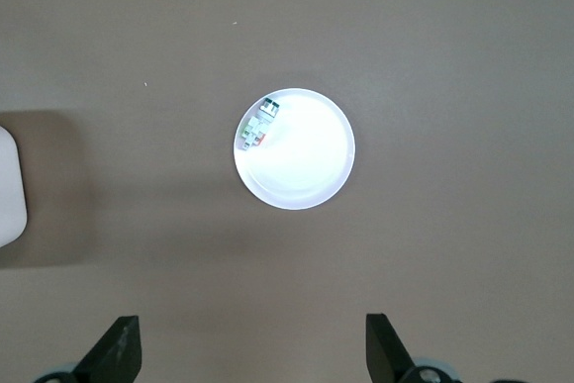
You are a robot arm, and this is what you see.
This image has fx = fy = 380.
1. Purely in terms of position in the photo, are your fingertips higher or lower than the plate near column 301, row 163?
lower
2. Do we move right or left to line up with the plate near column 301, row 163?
right
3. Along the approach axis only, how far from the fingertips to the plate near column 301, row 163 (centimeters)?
44.5 cm
